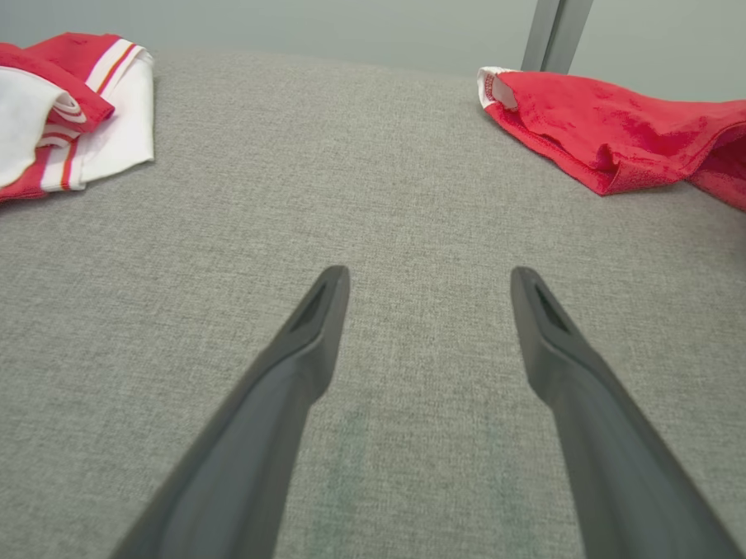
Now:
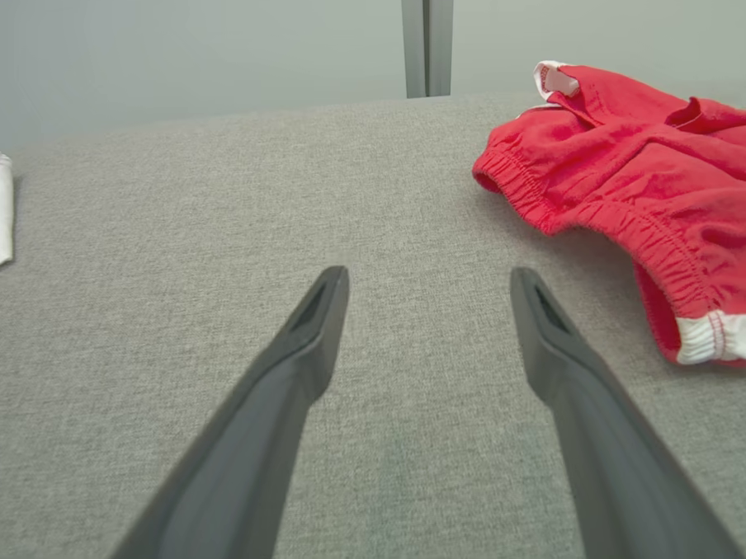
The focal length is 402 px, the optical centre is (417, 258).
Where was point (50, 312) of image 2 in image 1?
[192, 225]
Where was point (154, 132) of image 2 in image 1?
[290, 64]
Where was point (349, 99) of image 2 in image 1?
[461, 73]
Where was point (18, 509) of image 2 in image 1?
[151, 423]
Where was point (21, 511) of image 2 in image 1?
[154, 425]
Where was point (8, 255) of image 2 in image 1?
[151, 155]
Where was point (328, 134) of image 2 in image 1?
[468, 107]
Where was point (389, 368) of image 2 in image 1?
hidden
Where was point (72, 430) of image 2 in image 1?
[211, 353]
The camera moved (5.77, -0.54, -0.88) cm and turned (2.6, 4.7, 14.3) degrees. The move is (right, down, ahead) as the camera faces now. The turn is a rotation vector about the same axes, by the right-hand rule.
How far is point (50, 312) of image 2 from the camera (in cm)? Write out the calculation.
Match in image 1: (192, 225)
Lens distortion: too large to triangulate
Depth ≈ 19.1 cm
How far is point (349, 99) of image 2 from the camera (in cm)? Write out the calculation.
Match in image 1: (461, 73)
Lens distortion: small
Without the rotation = (461, 73) rotated by (-2.6, -4.7, -14.3) degrees = (384, 94)
Disparity in x = 384 − 349 = 35 px
Pixels from centre = 384 − 417 = -33 px
Depth = (focal length × move right − pixels from centre × move ahead) ÷ disparity = (402 × 5.77 − (-33) × (-0.88)) ÷ 35 = (2319.54 − 29.04) ÷ 35 = 2290.5 ÷ 35 = 65.4 cm
